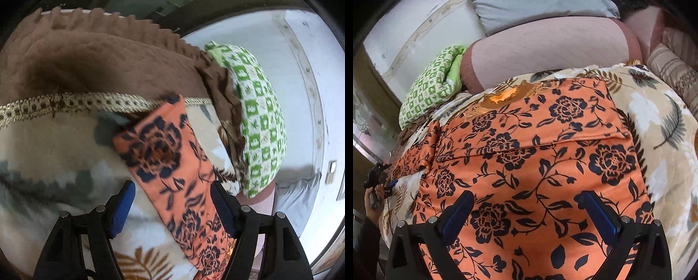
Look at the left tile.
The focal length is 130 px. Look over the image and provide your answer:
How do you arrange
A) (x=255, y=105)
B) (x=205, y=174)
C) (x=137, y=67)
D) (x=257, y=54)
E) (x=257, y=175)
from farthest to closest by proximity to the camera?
(x=257, y=54)
(x=257, y=175)
(x=255, y=105)
(x=205, y=174)
(x=137, y=67)

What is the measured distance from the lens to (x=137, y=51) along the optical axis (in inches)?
3.86

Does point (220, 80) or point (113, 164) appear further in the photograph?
point (220, 80)

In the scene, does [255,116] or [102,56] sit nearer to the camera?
[102,56]

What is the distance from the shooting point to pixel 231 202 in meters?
0.077

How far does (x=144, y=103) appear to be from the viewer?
0.340ft

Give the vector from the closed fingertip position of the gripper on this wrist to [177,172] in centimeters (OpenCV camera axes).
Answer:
(0.6, -0.9, 0.7)

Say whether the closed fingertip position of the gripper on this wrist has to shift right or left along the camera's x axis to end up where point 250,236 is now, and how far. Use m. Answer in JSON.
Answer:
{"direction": "right", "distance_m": 0.040}

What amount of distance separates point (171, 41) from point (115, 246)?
0.252 meters

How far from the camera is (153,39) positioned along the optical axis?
0.394 feet

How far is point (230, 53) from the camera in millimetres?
282

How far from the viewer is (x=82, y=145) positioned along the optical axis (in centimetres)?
7.4

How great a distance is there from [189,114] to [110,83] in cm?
11.3

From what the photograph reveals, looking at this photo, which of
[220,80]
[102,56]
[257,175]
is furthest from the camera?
[257,175]

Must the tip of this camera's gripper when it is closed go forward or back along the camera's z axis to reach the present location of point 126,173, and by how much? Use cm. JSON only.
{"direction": "back", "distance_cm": 3.2}

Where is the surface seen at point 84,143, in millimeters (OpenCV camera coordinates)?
(-59, -4, 75)

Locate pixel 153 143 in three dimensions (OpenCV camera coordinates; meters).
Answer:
(-0.016, -0.004, 0.114)

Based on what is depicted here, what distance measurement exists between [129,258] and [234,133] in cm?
33.7

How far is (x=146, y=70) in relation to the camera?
0.351 feet

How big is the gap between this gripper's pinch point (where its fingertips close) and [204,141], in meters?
0.088

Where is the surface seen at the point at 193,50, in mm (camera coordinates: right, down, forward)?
(40, -187, 201)

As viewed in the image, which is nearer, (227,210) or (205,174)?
(227,210)

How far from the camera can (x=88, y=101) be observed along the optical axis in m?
0.070

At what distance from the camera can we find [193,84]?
7.39 inches

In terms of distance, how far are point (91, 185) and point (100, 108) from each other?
0.053m

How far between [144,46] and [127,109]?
0.260 feet

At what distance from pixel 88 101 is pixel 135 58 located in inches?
2.36
